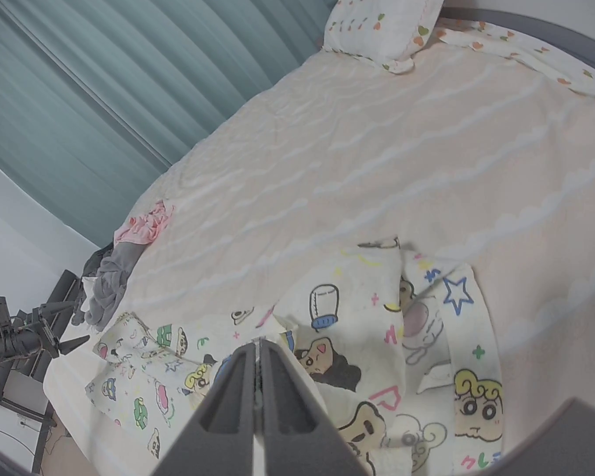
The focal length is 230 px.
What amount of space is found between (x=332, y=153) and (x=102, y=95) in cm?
175.1

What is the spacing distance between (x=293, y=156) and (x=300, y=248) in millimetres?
216

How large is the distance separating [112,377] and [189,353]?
0.689 ft

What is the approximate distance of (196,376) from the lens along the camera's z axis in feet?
0.632

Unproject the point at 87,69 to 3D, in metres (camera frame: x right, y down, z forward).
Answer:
(-1.347, -1.150, 0.862)

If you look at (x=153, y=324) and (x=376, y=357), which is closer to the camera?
(x=376, y=357)

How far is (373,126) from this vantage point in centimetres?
32.2

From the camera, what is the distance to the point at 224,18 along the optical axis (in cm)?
90.5

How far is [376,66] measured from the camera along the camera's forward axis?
448mm

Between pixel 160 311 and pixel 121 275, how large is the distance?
1.100 ft

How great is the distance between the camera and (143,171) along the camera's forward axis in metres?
1.507

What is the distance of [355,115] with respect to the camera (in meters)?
0.369

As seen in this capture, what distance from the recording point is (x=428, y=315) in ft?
0.524

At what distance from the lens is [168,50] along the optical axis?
3.153ft

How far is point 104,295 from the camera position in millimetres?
493

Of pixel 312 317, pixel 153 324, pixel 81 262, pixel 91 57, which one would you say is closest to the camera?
pixel 312 317

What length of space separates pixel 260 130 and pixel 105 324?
72.2 centimetres

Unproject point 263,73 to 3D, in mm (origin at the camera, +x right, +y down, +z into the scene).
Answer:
(-169, -1002, 1183)

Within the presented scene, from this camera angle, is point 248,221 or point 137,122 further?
point 137,122

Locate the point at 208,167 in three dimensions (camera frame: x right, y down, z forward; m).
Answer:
(-0.301, -0.244, 0.721)

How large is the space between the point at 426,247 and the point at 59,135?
2.366m

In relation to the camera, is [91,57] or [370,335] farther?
[91,57]

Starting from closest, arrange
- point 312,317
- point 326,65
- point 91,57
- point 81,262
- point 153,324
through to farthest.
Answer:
point 312,317, point 153,324, point 326,65, point 91,57, point 81,262
